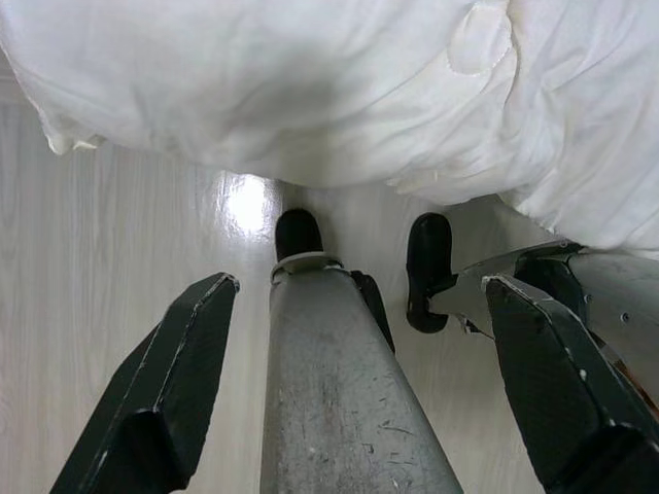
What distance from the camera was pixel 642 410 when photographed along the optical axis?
2.65 inches

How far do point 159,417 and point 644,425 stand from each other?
7.6 cm

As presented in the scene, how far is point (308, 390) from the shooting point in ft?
0.54

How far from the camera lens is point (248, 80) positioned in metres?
0.19

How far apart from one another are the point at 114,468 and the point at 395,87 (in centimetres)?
18.0

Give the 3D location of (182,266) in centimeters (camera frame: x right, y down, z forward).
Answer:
(-22.6, 3.4, 63.7)

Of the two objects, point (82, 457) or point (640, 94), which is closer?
point (82, 457)

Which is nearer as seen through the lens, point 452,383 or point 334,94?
point 334,94

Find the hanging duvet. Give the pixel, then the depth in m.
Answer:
[310,93], 0.194 m

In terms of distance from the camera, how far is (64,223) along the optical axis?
609 mm

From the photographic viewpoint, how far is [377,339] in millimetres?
200

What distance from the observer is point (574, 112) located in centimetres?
21.9

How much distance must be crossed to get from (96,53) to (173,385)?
17.0 centimetres

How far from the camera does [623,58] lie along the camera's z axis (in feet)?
0.68

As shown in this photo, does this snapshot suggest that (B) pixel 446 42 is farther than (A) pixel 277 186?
No

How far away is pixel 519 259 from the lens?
358mm

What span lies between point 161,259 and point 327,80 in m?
0.52

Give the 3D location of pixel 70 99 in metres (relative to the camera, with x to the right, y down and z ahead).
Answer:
(-0.124, -0.068, 0.197)
